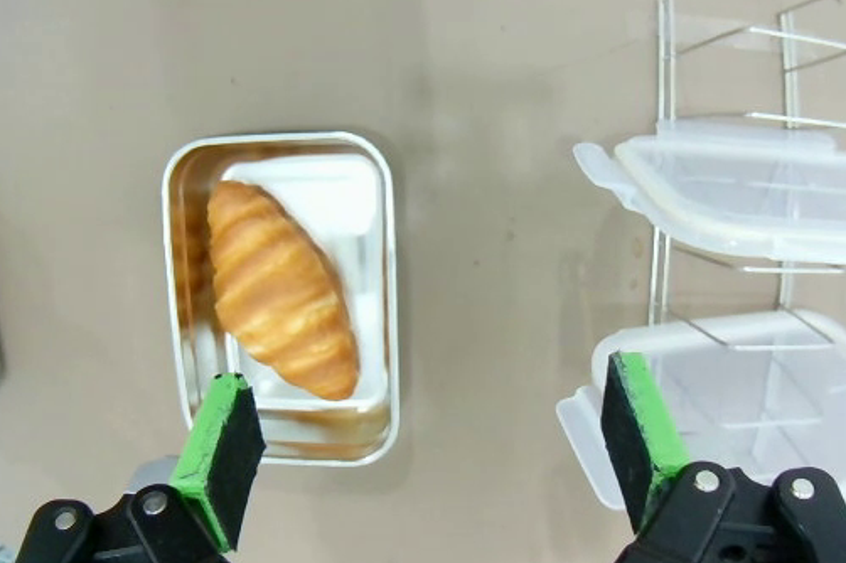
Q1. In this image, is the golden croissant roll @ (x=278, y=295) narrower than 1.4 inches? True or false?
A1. false

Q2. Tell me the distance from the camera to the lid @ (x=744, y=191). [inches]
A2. 9.3

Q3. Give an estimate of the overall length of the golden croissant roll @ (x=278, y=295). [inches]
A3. 4.9

